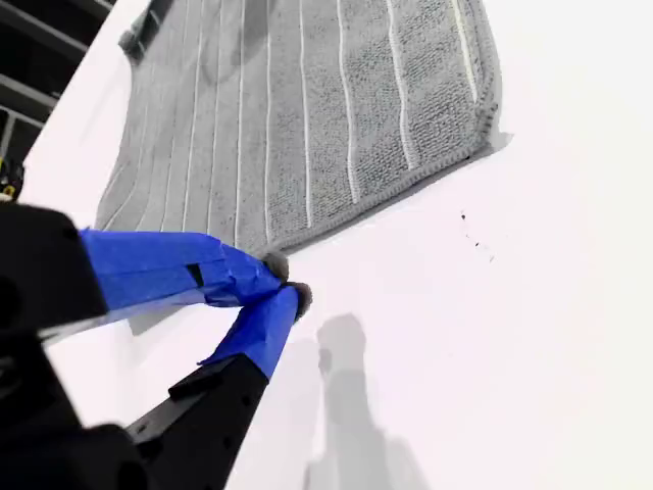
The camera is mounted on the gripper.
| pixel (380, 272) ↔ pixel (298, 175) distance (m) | 0.06 |
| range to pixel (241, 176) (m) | 0.23 |
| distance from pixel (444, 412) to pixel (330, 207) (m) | 0.09 |
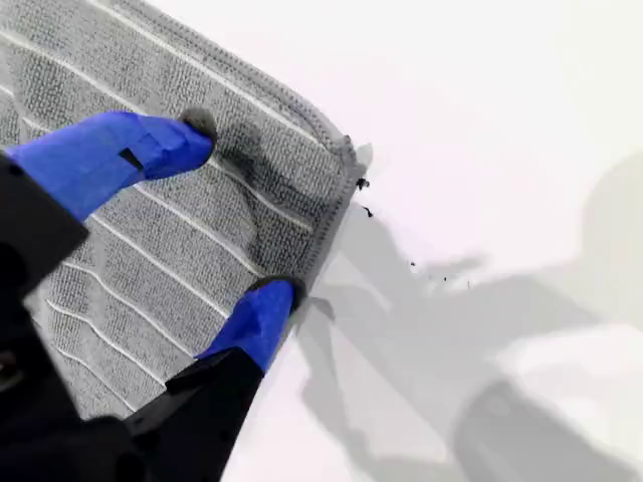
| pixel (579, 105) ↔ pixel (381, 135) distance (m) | 0.05 |
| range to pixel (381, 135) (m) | 0.13 |
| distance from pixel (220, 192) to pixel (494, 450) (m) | 0.12 |
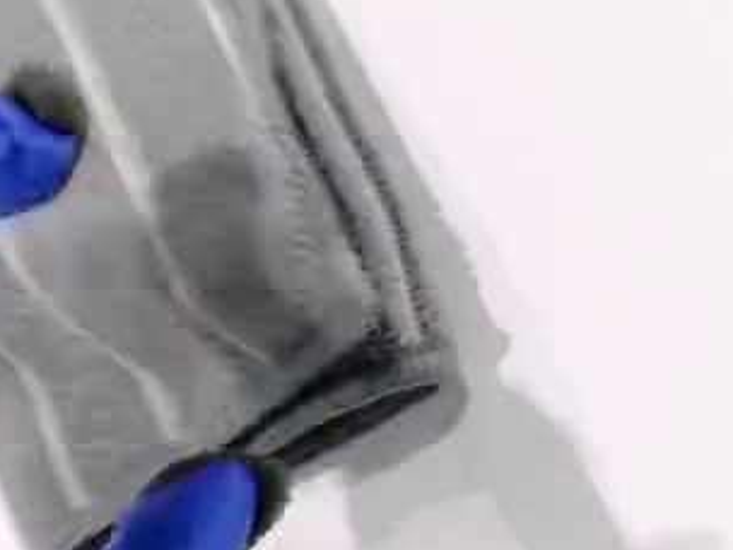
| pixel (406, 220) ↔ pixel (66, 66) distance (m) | 0.06 |
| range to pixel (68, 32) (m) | 0.18 |
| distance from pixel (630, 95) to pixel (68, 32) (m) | 0.09 |
